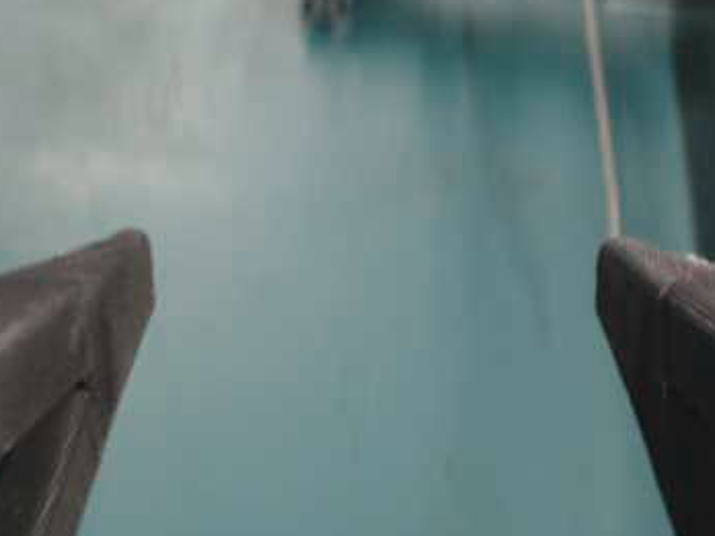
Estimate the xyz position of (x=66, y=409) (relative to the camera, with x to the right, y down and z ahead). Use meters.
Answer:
(-0.031, 0.015, 0.141)

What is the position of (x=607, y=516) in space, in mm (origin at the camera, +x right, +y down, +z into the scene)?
(67, 67, 356)

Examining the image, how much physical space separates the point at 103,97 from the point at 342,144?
8.6 centimetres

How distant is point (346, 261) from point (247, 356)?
0.048m

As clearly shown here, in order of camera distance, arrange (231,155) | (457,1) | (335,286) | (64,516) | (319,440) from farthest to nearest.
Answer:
(457,1) > (231,155) > (335,286) > (319,440) > (64,516)

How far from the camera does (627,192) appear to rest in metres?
0.441

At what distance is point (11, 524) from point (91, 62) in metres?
0.357

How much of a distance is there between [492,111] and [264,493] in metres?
0.176

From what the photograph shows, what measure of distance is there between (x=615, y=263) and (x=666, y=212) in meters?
0.287

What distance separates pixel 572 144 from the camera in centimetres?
45.5

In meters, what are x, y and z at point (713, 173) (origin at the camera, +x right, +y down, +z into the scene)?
(0.122, -0.032, 0.449)

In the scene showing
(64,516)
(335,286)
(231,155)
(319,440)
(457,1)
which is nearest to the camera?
(64,516)

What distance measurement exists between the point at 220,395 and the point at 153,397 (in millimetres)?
19

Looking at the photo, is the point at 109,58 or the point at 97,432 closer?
the point at 97,432

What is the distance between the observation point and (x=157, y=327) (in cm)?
38.9

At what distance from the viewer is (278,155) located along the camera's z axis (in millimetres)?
443

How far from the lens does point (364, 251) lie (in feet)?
1.361

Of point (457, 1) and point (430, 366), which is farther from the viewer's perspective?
point (457, 1)

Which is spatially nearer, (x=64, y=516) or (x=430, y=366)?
(x=64, y=516)

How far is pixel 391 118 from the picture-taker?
0.458 m

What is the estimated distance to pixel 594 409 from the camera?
0.379 metres

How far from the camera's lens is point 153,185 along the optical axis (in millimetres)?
429

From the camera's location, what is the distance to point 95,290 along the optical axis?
14.0cm
